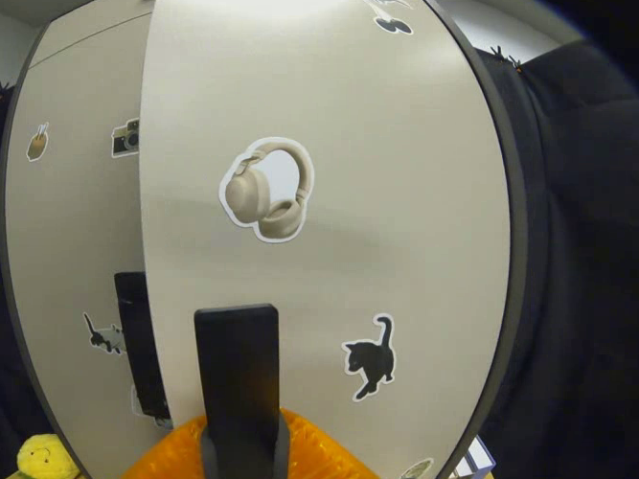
Q: How far into the scene is the point at (456, 83), counting from the camera? Tell me briefly.
A: Maybe 5.3 inches.
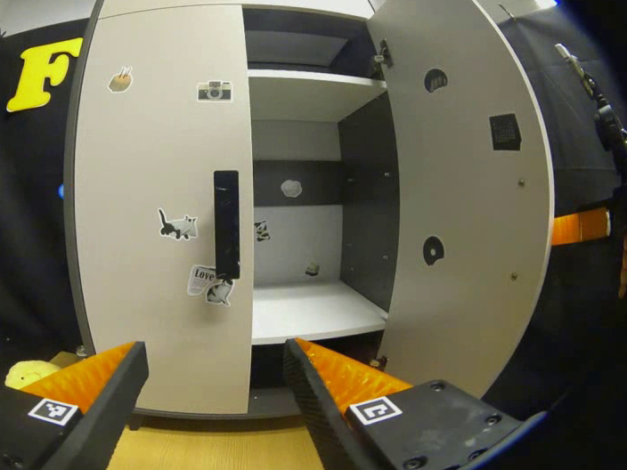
Q: How far into the scene is the white shelf at (313, 309), counting from the camera? Tell me briefly.
A: Maybe 21.5 inches.
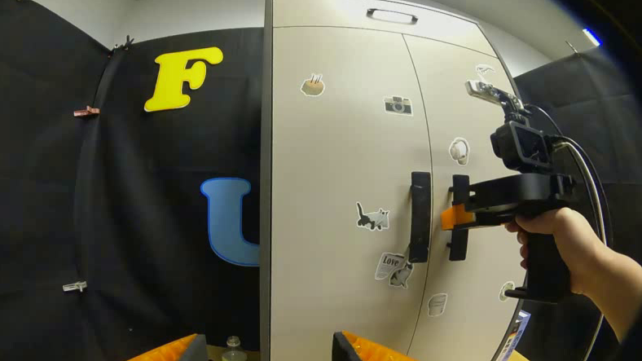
Q: How far into the scene is the pale double-door shoe cabinet at (345, 164), counting from the camera? Tell me briefly.
A: Maybe 15.4 inches.
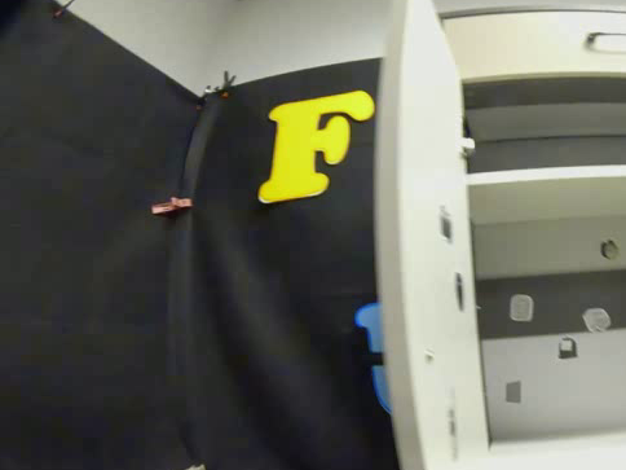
Q: How far into the scene is the white double-door shoe cabinet at (622, 192), counting from the camera? Tell me briefly.
A: Maybe 17.0 inches.
